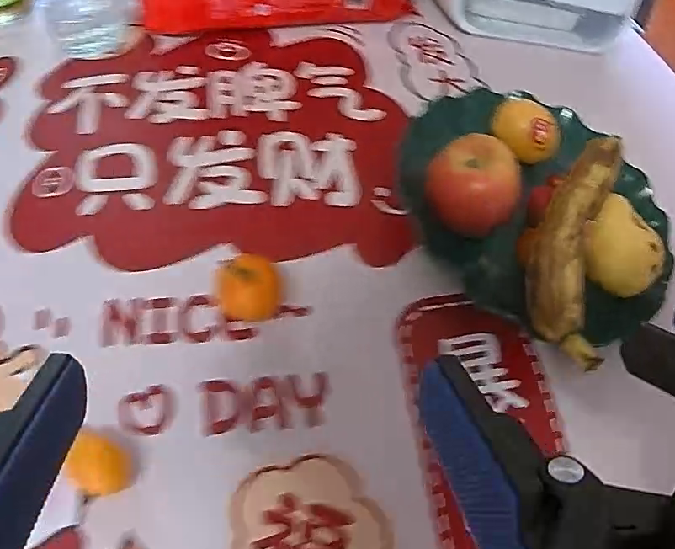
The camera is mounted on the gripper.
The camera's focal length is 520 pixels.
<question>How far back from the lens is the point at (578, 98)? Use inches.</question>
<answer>19.4 in from the camera.</answer>
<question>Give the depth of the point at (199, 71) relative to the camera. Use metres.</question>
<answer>It's roughly 0.427 m from the lens.</answer>
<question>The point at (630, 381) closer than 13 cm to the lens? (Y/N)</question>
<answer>N</answer>
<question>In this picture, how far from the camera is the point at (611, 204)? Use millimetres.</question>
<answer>321 mm or so.</answer>
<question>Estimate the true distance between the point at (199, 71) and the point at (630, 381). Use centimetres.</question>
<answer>Straight line: 43.3 cm.</answer>
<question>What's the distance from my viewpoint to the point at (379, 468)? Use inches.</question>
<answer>10.7 in.</answer>
